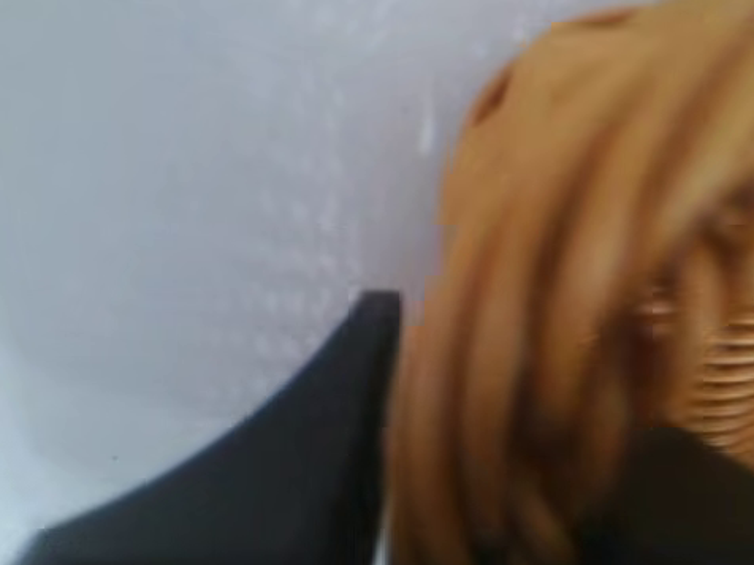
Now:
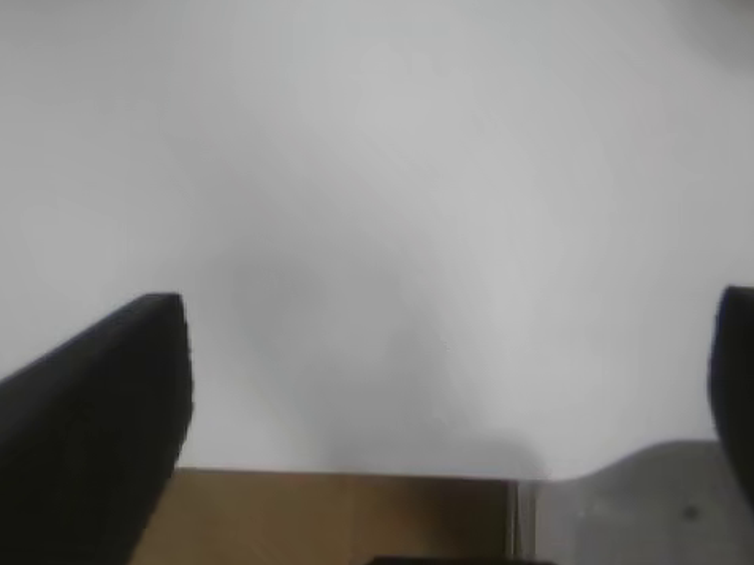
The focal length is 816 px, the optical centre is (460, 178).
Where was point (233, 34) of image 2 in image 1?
out of view
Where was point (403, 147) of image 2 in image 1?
out of view
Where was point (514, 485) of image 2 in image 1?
out of view
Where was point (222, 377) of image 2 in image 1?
out of view
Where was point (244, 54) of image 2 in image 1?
out of view
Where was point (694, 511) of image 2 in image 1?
out of view
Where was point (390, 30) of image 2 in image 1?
out of view
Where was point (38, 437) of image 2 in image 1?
on the gripper
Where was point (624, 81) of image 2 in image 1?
out of view
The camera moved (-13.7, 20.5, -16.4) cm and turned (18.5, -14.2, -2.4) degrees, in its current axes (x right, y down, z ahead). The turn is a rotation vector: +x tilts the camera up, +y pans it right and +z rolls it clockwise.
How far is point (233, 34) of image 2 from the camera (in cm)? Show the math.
In image 1: out of view, so can't triangulate
Depth by eye ≈ 31.8 cm
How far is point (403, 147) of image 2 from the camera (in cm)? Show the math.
In image 1: out of view, so can't triangulate
Depth by eye ≈ 32.4 cm
